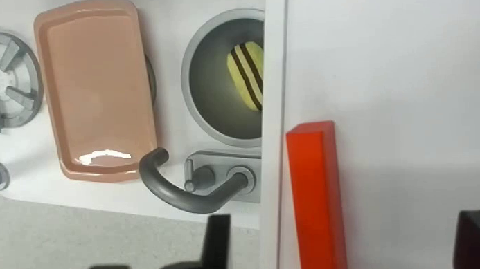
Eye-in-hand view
**If the camera's near clipping plane were pushed steadily outward, which of the block seen at (316,227) or the curved tap would get clipped first?**
The block.

**Suppose someone pokes the block seen at (316,227) so it slides right in the picture; does it go toward the centre or away from the centre of the frame?**
Away from the centre.

**Using screen coordinates where y increases downward, is the dy needed to move a cursor from the striped yellow toy to the curved tap positive or negative?**
Positive.

**Which way, right or left, should you tell someone standing in front of the camera and facing it to turn so the block seen at (316,227) is straight ahead?**
Left.

